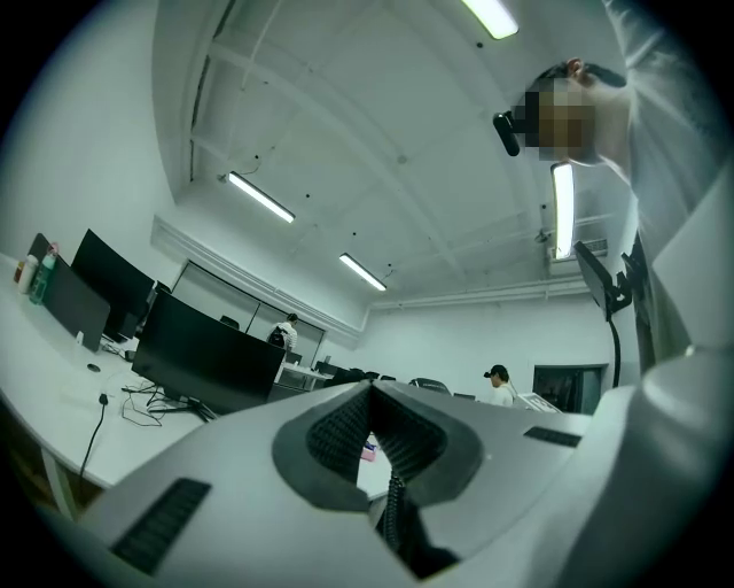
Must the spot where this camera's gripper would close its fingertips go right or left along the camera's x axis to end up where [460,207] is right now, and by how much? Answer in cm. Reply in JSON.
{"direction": "right", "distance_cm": 131.8}

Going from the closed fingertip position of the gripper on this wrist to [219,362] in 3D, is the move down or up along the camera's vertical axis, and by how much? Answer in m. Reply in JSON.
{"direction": "down", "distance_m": 0.228}

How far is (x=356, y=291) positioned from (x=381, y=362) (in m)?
2.02

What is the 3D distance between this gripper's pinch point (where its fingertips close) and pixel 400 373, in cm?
386.3

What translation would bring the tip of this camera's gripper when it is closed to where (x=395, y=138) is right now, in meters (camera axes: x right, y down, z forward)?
(0.308, -1.882, 1.492)

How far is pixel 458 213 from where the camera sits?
2249mm

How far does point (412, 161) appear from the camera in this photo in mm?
1802

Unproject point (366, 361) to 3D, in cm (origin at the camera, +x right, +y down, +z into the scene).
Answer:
(-4.0, 172.1, 431.1)

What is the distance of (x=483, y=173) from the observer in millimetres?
1628

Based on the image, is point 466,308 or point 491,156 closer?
point 491,156

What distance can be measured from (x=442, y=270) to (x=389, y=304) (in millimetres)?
1511

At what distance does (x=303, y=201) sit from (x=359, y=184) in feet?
3.81

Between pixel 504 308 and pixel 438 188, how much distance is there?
7.870ft

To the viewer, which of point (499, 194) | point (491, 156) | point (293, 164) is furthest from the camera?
point (293, 164)

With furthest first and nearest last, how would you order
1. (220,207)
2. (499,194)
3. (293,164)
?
(220,207) > (293,164) > (499,194)

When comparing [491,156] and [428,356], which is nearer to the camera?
[491,156]

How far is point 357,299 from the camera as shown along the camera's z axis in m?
4.82

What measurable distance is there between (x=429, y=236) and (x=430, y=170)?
1.02 metres

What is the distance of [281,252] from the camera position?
3638 mm

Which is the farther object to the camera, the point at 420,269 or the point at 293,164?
the point at 420,269

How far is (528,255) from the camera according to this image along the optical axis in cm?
233.8

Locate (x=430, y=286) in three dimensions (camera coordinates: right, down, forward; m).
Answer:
(1.486, -0.197, 3.964)

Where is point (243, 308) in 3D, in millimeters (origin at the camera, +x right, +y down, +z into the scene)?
(-2711, 296, 3302)

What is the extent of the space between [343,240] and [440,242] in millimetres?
1934

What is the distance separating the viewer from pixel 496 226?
2195 mm

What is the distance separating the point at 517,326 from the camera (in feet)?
7.94

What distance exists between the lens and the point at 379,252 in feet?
11.73
